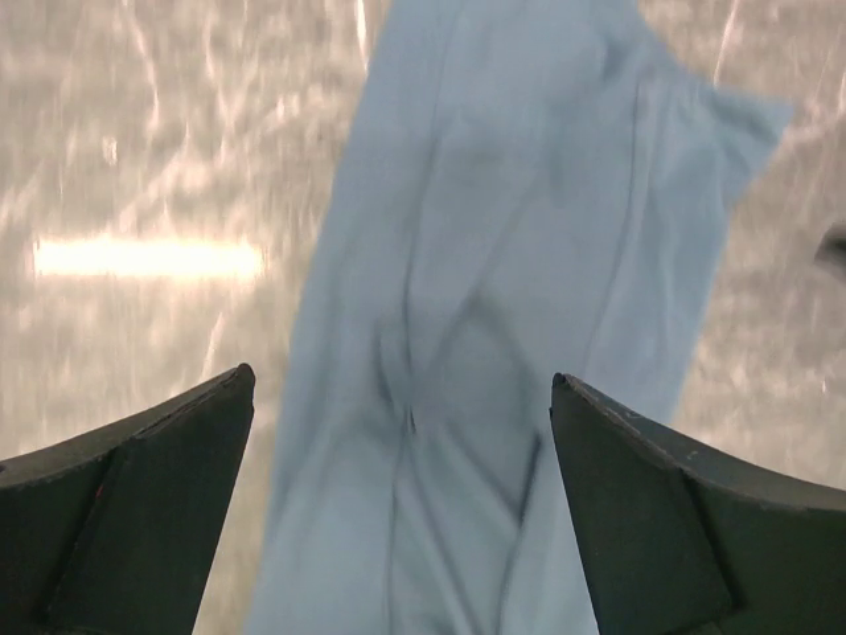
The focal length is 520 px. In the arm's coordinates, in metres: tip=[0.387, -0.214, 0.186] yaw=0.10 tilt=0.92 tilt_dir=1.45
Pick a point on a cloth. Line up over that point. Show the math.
Cloth: pixel (538, 179)
Where the gripper would land: (335, 350)
Gap right in the picture ≈ 0.133 m
Gap up in the picture ≈ 0.114 m
Picture right, in the arm's axes = (cos(yaw), sin(yaw)) = (cos(0.10), sin(0.10)) = (0.995, 0.100)
Picture up, in the arm's axes = (-sin(yaw), cos(yaw)) = (-0.100, 0.995)
Move = gap right × picture right + gap up × picture up = 0.133 × (0.995, 0.100) + 0.114 × (-0.100, 0.995) = (0.121, 0.127) m
Target = tip + move = (0.387, -0.214) + (0.121, 0.127) = (0.508, -0.087) m
Distance to move = √(0.121² + 0.127²) = 0.175 m
Lined up before the move (within 0.02 m)? 0.175 ≥ 0.02, so no
